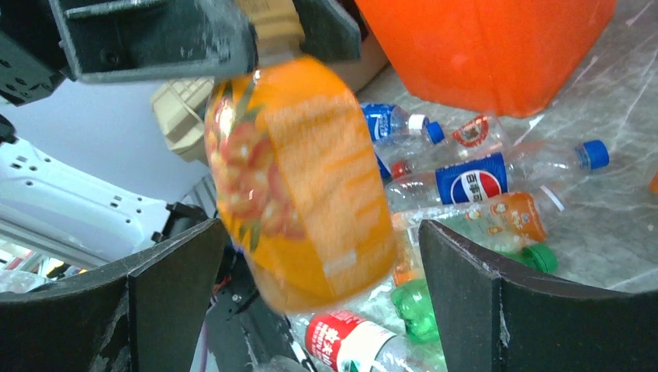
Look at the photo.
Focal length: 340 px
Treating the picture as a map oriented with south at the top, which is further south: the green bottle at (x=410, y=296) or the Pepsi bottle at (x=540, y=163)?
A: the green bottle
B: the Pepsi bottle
B
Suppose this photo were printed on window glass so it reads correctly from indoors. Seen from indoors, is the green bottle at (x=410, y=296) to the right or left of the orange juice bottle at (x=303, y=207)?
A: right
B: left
A
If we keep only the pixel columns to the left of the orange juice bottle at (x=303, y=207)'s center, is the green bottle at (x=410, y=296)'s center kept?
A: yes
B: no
B
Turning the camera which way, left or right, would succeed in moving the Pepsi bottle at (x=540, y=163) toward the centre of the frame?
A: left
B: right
B
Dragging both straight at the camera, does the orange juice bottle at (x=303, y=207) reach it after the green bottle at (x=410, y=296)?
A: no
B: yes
A
